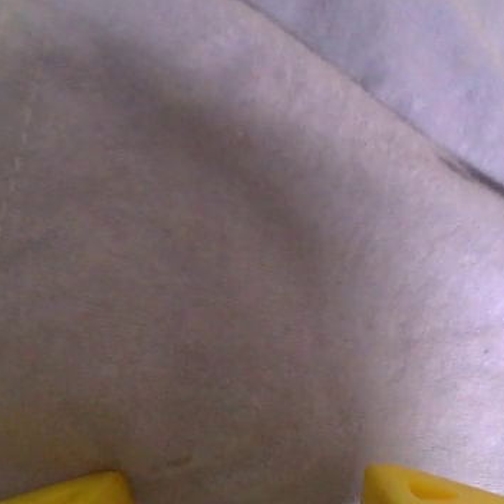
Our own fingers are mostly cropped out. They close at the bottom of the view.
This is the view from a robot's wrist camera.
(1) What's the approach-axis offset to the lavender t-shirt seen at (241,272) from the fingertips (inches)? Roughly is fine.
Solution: Something like 1 in.
